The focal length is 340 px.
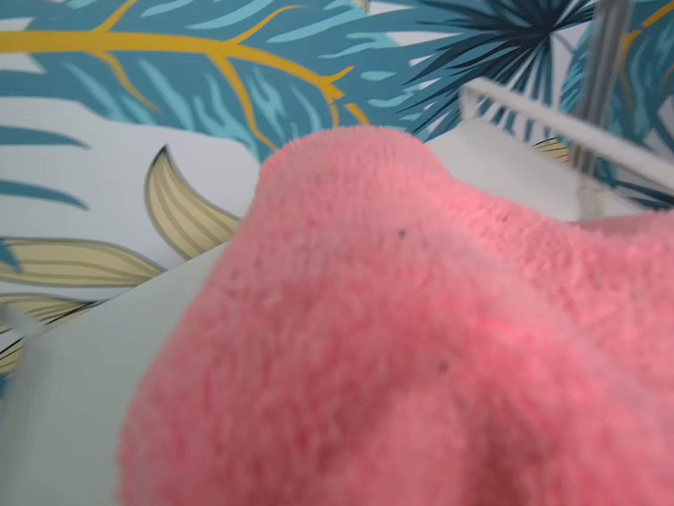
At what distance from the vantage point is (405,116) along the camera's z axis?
44.8cm

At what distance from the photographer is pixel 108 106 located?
33.1cm

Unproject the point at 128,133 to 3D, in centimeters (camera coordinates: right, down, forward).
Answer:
(-19.1, -10.4, 34.7)

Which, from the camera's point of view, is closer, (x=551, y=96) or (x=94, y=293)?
(x=94, y=293)

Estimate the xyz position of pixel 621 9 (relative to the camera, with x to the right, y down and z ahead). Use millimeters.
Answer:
(419, -335, 452)

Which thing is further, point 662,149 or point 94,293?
point 662,149

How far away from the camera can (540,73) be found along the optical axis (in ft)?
1.625

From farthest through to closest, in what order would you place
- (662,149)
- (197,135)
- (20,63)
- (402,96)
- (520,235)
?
1. (662,149)
2. (402,96)
3. (197,135)
4. (20,63)
5. (520,235)

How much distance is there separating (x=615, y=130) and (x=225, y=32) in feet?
2.077

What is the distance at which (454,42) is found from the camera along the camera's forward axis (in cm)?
42.0

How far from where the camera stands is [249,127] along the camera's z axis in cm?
38.3

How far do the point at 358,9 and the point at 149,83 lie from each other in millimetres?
215

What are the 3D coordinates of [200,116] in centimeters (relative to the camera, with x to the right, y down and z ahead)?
(-13.2, -12.7, 36.1)

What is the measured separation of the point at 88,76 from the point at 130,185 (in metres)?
0.094

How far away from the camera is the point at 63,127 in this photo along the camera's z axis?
1.075 feet

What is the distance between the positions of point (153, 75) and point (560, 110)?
60.6 centimetres

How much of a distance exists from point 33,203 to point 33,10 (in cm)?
15.0

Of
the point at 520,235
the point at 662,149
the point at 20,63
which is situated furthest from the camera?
the point at 662,149

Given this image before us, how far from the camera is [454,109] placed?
472mm

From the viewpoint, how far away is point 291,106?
0.387 meters

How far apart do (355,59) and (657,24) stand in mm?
442

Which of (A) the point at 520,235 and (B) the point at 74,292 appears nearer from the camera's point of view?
(A) the point at 520,235

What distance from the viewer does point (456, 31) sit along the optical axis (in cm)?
41.2
